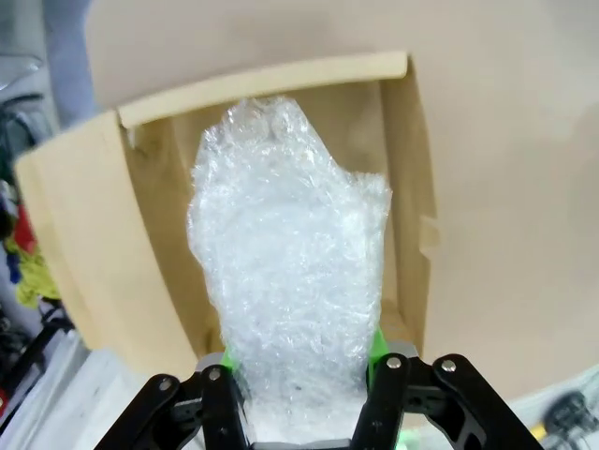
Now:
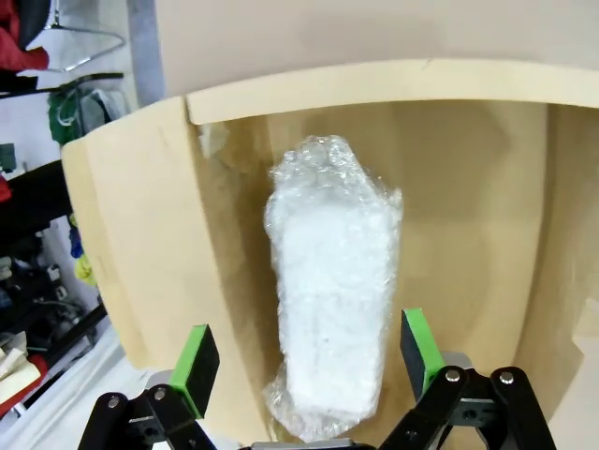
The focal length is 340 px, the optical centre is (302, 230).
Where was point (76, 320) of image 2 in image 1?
[23, 349]
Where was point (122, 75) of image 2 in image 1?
[41, 96]
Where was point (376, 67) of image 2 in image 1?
[232, 79]
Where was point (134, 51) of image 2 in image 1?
[51, 70]
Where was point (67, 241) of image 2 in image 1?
[5, 268]
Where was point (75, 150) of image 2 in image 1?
[27, 163]
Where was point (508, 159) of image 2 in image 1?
[358, 127]
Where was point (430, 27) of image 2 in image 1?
[288, 38]
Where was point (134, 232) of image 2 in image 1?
[83, 216]
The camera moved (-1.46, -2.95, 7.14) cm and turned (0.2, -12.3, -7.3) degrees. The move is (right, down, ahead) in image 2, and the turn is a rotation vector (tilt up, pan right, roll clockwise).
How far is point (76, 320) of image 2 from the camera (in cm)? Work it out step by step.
Match in image 1: (23, 349)
Lens distortion: too large to triangulate
Depth by eye ≈ 188.4 cm
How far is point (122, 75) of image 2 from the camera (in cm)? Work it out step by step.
Match in image 1: (41, 96)
Lens distortion: too large to triangulate
Depth by eye ≈ 117.7 cm
